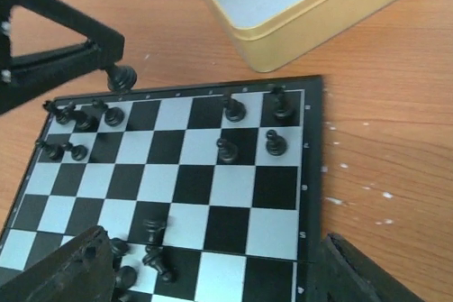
Sideways, where's the black pawn at (276, 142) compared to the fingertips?
Answer: right by 42 mm
Sideways, where's the board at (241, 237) compared to the fingertips?
Answer: right by 17 mm
In the direction the gripper is pointing, how far off is the black pawn at (276, 142)?
Answer: 147 mm
how far forward must the claw go to be level with the board
Answer: 108 mm
